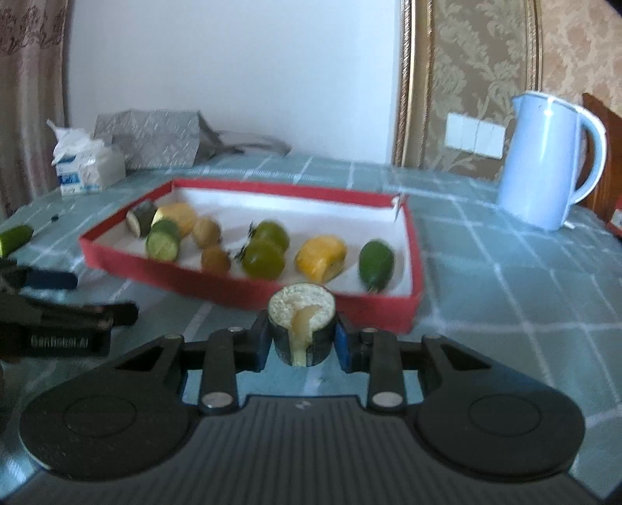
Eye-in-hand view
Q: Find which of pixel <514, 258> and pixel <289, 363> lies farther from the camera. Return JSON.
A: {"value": "pixel <514, 258>"}
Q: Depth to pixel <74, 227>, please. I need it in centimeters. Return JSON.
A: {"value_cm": 32.4}
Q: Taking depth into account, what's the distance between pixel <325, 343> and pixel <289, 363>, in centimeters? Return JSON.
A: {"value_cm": 1.9}
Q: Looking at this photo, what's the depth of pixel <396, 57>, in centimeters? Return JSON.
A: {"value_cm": 59.5}
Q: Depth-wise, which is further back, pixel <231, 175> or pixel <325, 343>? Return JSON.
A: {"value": "pixel <231, 175>"}
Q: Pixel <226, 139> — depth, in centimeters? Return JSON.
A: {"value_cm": 63.6}
